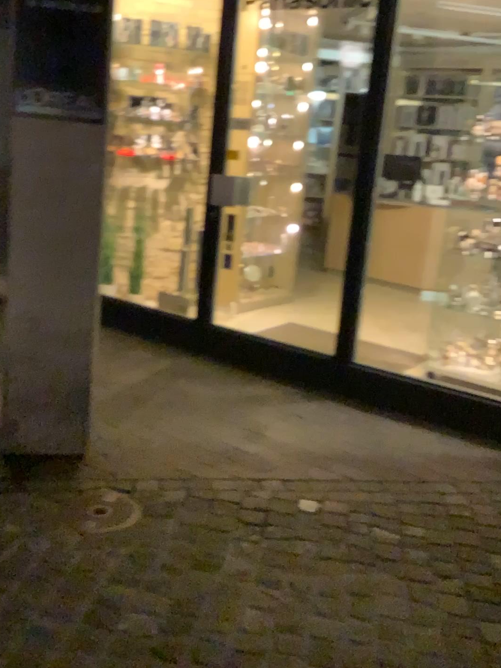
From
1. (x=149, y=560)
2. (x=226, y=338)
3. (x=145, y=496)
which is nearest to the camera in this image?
(x=149, y=560)

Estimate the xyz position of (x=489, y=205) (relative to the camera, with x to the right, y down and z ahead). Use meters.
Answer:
(1.39, -0.75, 4.38)

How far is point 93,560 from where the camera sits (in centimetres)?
240

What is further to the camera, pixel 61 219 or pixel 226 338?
pixel 226 338

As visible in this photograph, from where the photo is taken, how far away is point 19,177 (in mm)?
2836

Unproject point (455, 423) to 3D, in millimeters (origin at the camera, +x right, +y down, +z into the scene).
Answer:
(993, 431, 3742)

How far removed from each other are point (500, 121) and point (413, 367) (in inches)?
59.1

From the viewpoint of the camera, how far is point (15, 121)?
2.78m

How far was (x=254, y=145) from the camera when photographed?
4.35 meters

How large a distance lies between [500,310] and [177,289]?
6.61ft

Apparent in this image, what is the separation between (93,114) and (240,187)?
1712 millimetres

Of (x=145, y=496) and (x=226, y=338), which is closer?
(x=145, y=496)

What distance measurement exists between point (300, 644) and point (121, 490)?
98cm

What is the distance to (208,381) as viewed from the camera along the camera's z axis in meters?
4.10

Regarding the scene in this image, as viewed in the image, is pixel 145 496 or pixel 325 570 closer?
pixel 325 570

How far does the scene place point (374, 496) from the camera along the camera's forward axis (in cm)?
299

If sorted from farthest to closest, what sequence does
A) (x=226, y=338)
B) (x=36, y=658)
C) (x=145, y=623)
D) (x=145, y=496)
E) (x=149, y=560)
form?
(x=226, y=338) → (x=145, y=496) → (x=149, y=560) → (x=145, y=623) → (x=36, y=658)

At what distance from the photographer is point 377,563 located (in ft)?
8.36

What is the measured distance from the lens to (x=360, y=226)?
3970 mm

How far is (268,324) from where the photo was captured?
456 centimetres

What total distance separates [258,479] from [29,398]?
975mm

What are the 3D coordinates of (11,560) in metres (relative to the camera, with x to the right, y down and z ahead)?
(-0.73, 0.70, 2.35)

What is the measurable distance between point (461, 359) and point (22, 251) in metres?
2.70
